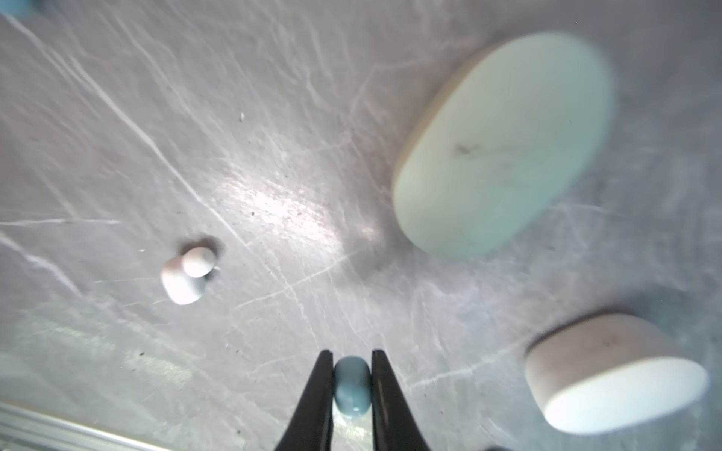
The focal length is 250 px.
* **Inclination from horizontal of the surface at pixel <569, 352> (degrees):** 87
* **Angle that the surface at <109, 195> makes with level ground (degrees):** 0
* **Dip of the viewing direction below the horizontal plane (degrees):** 60
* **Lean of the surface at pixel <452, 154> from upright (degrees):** 84
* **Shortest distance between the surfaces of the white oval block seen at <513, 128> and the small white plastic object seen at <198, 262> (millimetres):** 86
